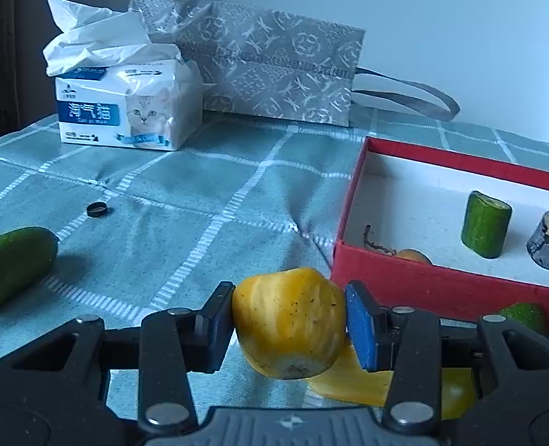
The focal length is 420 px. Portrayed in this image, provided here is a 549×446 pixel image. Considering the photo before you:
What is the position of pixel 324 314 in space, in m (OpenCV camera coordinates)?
(0.016, 0.030, 0.133)

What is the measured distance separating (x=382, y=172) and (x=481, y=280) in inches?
7.45

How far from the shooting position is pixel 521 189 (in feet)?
1.110

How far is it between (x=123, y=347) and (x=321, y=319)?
6.5 centimetres

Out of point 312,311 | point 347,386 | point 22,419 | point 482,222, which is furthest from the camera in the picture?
point 482,222

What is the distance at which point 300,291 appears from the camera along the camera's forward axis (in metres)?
0.135

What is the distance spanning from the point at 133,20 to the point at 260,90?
6.70 inches

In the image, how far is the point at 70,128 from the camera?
0.378 metres

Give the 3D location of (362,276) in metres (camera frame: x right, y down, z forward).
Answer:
(0.045, 0.028, 0.210)

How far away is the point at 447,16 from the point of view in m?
0.633

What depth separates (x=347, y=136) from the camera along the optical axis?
451 millimetres

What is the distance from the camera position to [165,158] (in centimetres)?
36.6

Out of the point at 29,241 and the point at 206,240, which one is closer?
the point at 29,241

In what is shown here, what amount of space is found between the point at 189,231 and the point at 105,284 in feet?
0.232

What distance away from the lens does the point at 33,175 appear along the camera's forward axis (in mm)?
313

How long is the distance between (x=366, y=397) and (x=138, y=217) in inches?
7.53

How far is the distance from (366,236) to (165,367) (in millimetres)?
217

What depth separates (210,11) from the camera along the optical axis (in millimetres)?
439

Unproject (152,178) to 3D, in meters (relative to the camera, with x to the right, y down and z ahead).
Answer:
(-0.098, -0.035, 0.325)

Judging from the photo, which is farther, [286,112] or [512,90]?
[512,90]

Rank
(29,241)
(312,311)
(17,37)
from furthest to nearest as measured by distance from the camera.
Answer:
(17,37) > (29,241) > (312,311)

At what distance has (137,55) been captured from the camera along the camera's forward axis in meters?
0.359
